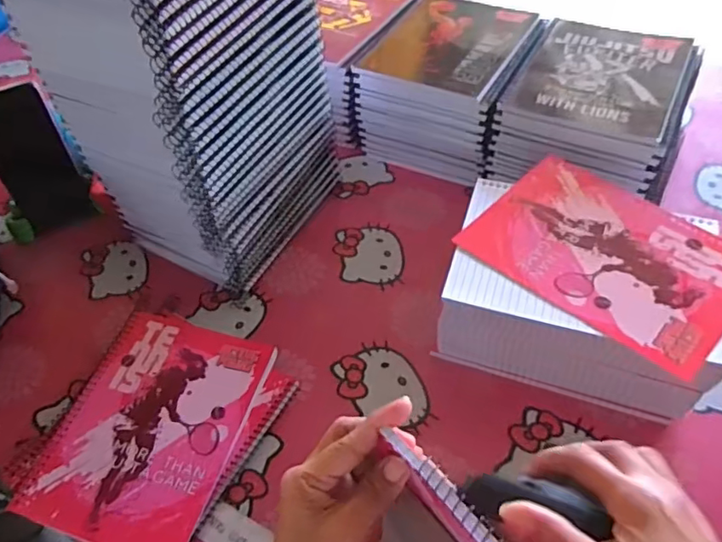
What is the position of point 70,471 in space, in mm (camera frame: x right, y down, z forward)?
(-234, 161, 430)

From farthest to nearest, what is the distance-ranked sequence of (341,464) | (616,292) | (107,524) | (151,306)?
1. (151,306)
2. (616,292)
3. (107,524)
4. (341,464)

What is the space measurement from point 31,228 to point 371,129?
0.413 meters

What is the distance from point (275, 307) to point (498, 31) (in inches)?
16.24

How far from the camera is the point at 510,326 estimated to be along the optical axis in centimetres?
45.4

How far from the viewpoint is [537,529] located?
11.11 inches

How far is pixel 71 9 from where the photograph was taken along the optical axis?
1.410 ft

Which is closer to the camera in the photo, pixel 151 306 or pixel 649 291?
pixel 649 291

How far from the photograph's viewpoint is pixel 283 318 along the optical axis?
1.805 ft

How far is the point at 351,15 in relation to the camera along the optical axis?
0.712 m

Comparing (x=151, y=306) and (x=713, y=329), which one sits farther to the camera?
(x=151, y=306)

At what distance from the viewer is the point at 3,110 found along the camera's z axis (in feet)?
1.764

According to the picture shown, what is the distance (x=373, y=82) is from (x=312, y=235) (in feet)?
0.607

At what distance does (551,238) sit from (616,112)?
16.4 cm

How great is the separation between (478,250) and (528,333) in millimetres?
78

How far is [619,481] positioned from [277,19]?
41.1 centimetres

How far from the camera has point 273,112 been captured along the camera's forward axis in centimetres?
50.2

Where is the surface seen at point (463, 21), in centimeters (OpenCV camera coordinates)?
(12.0, -29.6, 68.7)

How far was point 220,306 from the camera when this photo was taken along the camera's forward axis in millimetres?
559

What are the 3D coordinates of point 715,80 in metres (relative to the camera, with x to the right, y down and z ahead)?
(0.473, -0.255, 0.804)

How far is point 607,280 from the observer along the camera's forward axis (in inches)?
18.04

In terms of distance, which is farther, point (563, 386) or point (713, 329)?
point (563, 386)

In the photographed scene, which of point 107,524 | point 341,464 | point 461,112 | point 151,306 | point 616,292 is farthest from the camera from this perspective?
point 461,112
